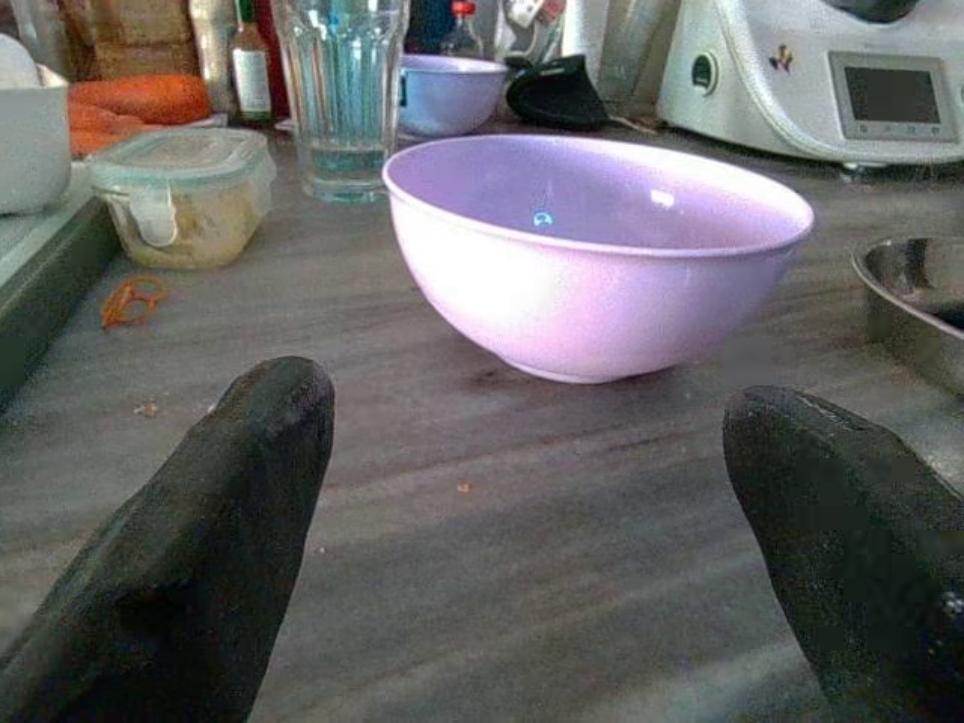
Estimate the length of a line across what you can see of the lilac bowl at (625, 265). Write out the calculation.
Physical size ≈ 11.4 cm
Endpoints: (398, 238), (775, 283)
Apparent size = √((775 - 398)² + (283 - 238)²) = 380 px
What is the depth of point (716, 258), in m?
0.16
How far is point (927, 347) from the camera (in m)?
0.22
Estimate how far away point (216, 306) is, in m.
0.25
